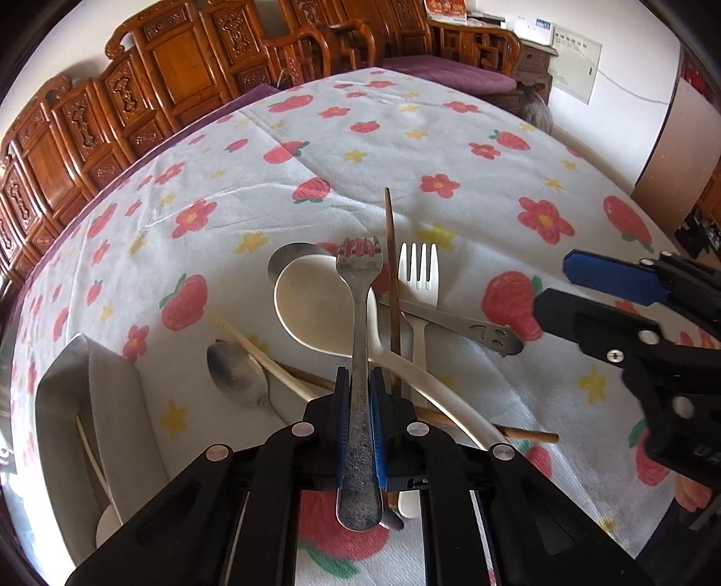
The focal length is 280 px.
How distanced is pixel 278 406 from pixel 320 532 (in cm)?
7.5

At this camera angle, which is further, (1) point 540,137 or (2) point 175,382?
(1) point 540,137

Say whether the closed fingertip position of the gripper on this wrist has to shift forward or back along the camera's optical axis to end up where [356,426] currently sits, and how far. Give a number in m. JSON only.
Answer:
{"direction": "back", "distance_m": 0.034}

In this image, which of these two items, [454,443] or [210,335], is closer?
[454,443]

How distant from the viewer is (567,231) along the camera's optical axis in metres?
0.182

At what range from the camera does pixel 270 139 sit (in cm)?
29.5

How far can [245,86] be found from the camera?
2.486 ft

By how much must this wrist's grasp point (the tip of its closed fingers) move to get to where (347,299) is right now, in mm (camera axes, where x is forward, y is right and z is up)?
(23, -7, 39)

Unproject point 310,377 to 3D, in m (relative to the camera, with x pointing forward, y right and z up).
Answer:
(0.148, -0.027, -0.040)

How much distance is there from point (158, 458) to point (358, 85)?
572mm

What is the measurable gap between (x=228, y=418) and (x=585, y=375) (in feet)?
0.725

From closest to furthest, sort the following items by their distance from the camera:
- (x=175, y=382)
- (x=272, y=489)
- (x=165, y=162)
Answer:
(x=272, y=489), (x=175, y=382), (x=165, y=162)

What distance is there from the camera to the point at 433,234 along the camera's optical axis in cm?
18.9

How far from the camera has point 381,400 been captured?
0.095 meters

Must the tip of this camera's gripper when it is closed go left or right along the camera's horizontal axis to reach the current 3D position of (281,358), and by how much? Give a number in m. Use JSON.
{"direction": "left", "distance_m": 0.046}

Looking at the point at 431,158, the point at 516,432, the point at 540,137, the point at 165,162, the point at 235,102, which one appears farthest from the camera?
the point at 235,102

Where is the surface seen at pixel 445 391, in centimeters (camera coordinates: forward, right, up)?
(11.7, 3.9, -3.8)

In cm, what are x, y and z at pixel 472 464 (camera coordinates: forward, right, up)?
(6.7, 3.3, -4.7)

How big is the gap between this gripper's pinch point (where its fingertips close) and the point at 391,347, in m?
0.026

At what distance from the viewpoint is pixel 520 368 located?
0.138 meters

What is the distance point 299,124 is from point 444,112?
0.641 ft

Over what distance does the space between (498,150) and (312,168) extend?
7.96 inches

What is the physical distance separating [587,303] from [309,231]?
0.184 metres

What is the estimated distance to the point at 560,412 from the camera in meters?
0.121

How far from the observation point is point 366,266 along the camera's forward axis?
15.9 cm

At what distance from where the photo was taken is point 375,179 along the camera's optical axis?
0.226 m
